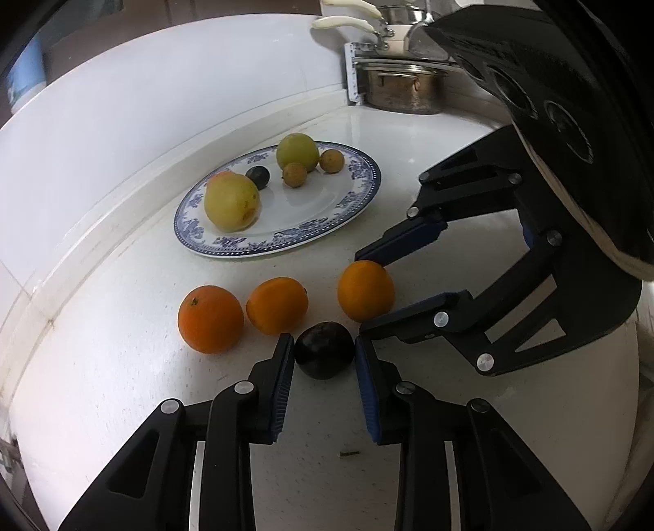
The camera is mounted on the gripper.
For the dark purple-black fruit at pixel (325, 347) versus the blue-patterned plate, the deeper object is the blue-patterned plate.
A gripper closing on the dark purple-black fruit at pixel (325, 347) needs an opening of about 2.9 centimetres.
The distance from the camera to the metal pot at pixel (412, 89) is 38.1 centimetres.
